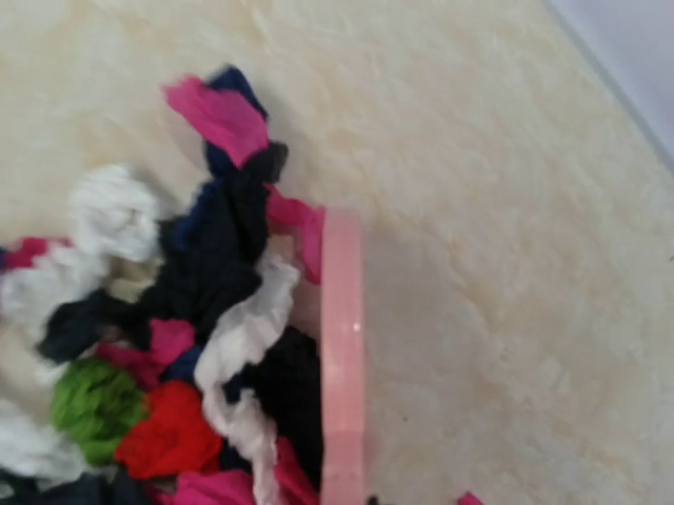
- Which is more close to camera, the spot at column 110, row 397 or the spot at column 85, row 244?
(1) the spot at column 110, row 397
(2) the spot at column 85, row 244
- 1
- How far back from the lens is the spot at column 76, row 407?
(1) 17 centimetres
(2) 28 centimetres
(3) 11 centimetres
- 1
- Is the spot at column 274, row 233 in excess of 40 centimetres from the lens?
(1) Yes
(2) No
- 2
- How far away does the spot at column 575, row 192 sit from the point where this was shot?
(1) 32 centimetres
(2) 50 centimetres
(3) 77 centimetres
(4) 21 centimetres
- 1
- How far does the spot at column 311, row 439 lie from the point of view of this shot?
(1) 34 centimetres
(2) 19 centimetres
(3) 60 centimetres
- 2
